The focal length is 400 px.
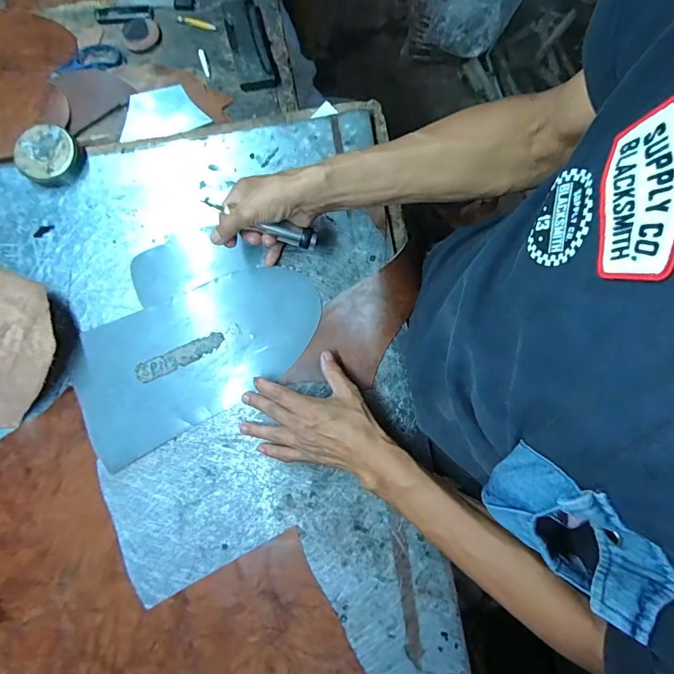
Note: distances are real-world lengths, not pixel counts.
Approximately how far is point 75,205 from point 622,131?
596 mm

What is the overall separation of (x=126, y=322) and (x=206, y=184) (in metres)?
0.203

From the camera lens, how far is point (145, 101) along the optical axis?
56.9 cm

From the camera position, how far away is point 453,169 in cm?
37.1

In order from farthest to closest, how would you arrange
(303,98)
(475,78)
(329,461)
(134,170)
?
(475,78) → (303,98) → (134,170) → (329,461)

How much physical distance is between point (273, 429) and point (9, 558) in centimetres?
32.5

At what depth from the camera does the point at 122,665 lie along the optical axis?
0.442 meters

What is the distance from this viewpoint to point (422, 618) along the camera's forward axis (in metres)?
0.449

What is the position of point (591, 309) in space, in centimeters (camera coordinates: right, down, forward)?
(13.9, -1.5, 21.5)

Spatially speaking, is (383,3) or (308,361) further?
(383,3)

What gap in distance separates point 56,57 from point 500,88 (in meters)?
1.473

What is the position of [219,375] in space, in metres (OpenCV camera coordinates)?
(-0.142, 0.046, 0.492)

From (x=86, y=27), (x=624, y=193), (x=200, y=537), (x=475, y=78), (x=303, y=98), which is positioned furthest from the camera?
(x=475, y=78)

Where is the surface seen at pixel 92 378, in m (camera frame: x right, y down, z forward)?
(-0.292, 0.049, 0.492)

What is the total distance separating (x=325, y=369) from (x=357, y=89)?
1.590m

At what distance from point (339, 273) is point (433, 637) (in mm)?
423

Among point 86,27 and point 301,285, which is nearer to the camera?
point 301,285

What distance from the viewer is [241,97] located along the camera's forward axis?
57.4 cm

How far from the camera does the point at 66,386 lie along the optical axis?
0.492 m

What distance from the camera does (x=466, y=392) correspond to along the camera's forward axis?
0.334 metres

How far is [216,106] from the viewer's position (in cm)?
57.3

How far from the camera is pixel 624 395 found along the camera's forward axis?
0.198 m

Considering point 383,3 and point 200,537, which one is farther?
point 383,3
